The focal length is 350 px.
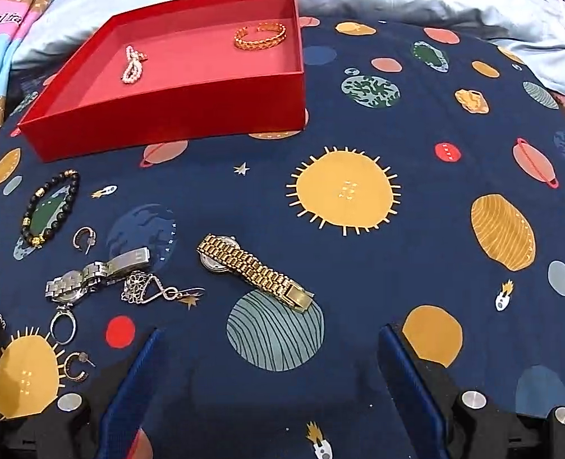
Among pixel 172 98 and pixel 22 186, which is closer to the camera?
pixel 172 98

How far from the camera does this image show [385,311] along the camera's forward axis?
0.17m

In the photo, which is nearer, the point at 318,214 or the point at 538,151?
the point at 318,214

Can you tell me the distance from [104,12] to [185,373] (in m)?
0.52

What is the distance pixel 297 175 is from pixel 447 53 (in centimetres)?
26.1

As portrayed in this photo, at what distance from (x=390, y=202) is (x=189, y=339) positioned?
0.14 metres

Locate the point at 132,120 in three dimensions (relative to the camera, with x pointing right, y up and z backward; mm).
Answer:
(-112, 83, -234)

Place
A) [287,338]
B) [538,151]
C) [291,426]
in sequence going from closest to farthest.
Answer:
[291,426] < [287,338] < [538,151]

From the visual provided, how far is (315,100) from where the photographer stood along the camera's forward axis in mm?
272

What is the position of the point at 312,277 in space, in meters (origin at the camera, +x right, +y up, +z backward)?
(0.016, -0.026, -0.184)

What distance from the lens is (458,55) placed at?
325 mm

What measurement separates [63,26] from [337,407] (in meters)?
0.61

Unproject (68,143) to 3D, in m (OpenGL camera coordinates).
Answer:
(-0.179, 0.074, -0.247)

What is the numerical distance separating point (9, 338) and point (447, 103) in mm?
386

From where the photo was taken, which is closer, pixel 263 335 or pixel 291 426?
pixel 291 426

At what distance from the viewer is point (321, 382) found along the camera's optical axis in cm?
15.3

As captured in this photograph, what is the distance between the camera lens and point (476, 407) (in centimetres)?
6.7

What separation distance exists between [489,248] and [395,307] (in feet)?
0.24

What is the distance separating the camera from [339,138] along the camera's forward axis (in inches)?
9.60

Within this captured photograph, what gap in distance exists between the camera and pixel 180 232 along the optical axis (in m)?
0.21

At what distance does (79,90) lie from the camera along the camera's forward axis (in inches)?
12.23

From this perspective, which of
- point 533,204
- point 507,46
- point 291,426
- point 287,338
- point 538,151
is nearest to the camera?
point 291,426

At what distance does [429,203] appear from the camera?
0.21 meters
